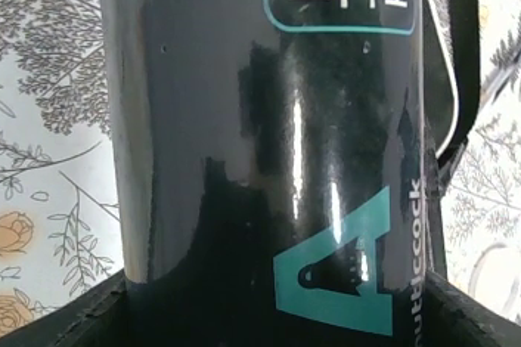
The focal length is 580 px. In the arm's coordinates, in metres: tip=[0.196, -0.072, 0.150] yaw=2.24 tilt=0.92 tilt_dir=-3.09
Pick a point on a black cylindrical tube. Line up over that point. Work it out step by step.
Black cylindrical tube: pixel (263, 19)
Going straight down, the gripper lands at: (92, 202)
Offset right in the picture ≈ -0.032 m (measured in the arm's xy plane; from this camera angle, the point appears right of the landing spot)
Offset up in the picture ≈ 0.057 m
Picture right, in the arm's axes = (cos(yaw), sin(yaw)) = (cos(2.24), sin(2.24)) = (-0.620, 0.784)
Picture up, in the arm's axes = (-sin(yaw), cos(yaw)) = (-0.784, -0.620)
Move = offset right × picture right + offset up × picture up = -0.032 × (-0.620, 0.784) + 0.057 × (-0.784, -0.620) = (-0.025, -0.060) m
New position = tip + move = (0.196, -0.072) + (-0.025, -0.060) = (0.171, -0.132) m
Length of the move = √((-0.025)² + (-0.060)²) = 0.065 m
Lined up already (within 0.02 m)? 0.065 ≥ 0.02, so no
